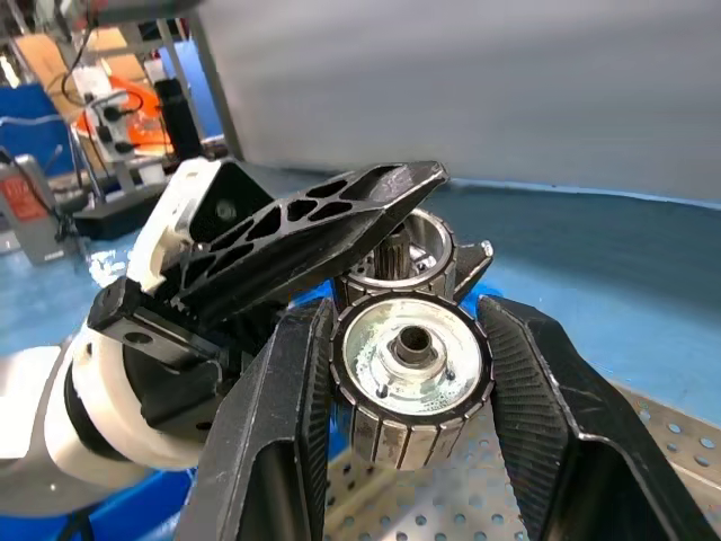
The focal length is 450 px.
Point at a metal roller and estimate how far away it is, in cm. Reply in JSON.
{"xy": [409, 354], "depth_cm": 8.4}
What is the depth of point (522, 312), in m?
0.085
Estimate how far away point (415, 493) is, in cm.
26.1
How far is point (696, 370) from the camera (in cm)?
29.0
